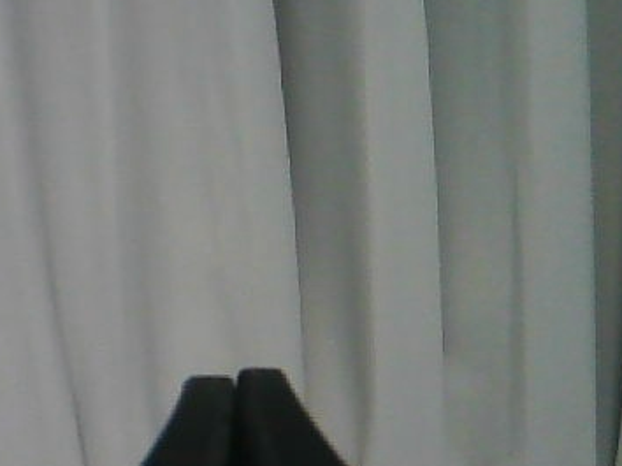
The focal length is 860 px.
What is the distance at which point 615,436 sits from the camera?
68.6cm

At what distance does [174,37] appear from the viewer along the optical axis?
613 millimetres

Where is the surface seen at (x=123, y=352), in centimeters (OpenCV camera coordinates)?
(-14.3, 9.1, 65.0)

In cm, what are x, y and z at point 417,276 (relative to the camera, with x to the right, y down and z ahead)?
(7.8, 3.2, 63.9)

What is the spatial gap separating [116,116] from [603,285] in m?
0.386

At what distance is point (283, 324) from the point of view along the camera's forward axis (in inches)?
25.36

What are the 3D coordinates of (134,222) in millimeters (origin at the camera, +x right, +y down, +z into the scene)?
(-132, -8, 635)

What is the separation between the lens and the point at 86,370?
2.133 ft

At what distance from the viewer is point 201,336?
64.5 cm

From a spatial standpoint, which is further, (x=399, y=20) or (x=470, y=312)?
(x=470, y=312)

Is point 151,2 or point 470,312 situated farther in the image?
point 470,312

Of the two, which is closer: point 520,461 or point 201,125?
point 201,125

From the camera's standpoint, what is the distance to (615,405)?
0.682 m

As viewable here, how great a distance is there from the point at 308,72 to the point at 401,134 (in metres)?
0.083

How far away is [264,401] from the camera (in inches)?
4.46

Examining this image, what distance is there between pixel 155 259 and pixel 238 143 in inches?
4.22

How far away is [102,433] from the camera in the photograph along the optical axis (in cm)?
66.0

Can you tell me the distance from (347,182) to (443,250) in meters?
0.093

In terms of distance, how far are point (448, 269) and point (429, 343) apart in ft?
0.192

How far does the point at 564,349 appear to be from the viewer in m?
0.663

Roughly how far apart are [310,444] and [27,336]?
57.3 cm
